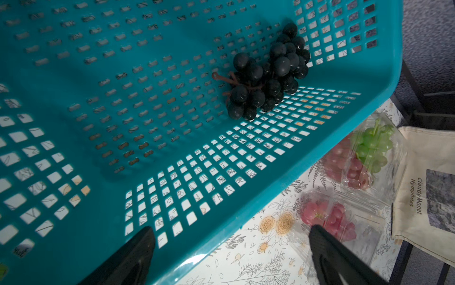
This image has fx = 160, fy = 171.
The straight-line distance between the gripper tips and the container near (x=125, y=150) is 13.0 cm.
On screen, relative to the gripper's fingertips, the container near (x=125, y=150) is higher.
